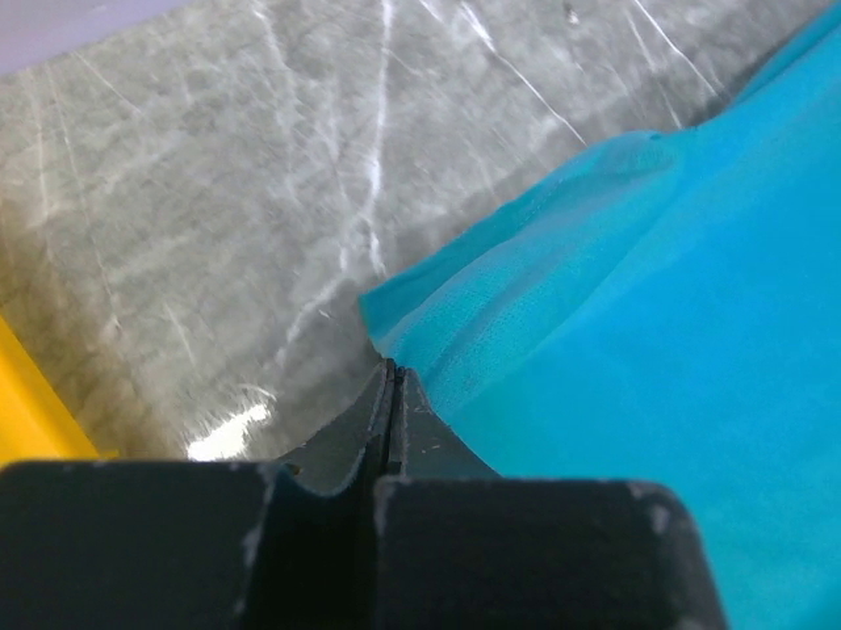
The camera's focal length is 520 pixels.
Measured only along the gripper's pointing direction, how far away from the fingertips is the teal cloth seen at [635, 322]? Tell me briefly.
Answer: Still 0.076 m.
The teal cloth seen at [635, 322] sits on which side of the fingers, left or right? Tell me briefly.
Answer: Should be right.
